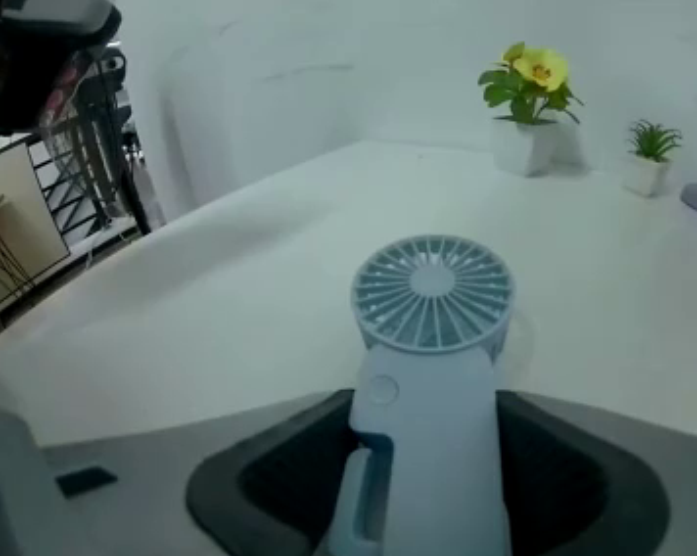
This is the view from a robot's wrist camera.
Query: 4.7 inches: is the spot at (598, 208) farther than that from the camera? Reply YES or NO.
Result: YES
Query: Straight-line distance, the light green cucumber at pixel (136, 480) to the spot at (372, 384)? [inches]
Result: This photo doesn't show any light green cucumber.
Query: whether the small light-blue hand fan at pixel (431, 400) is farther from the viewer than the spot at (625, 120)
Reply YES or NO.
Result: NO
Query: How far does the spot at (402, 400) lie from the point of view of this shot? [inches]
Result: 3.7 inches
